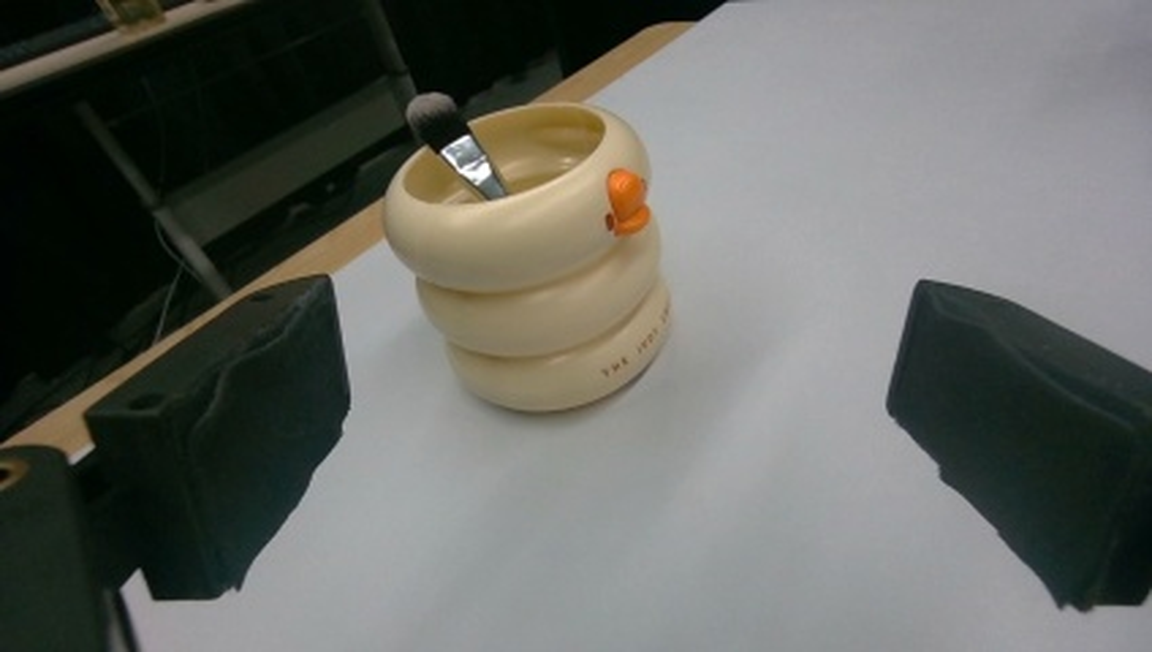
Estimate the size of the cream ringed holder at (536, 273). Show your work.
Actual size ≈ 12.7 cm
Opposite edges: (479, 119), (614, 389)
Size in the image = √((614 - 479)² + (389 - 119)²) = 302 px
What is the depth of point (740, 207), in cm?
33.6
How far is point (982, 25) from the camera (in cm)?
45.2
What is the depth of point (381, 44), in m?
1.667
